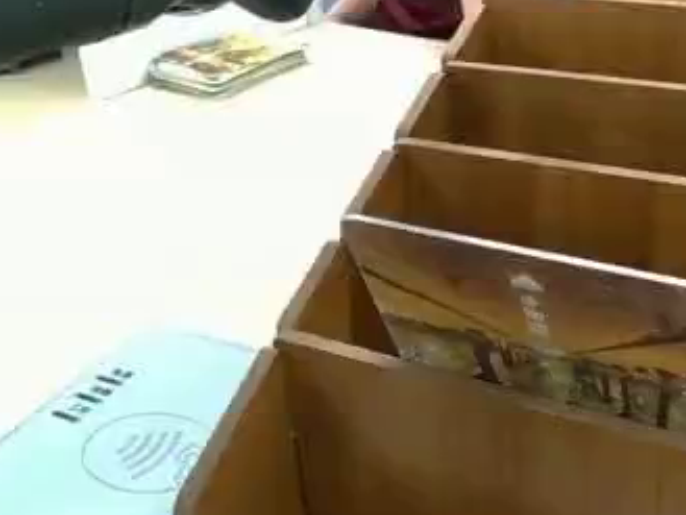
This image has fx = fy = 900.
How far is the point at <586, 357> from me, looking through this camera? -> Around 12 cm.
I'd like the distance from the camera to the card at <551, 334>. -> The card at <551, 334> sits about 12 cm away.
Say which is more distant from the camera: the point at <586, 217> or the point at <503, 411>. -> The point at <586, 217> is farther.
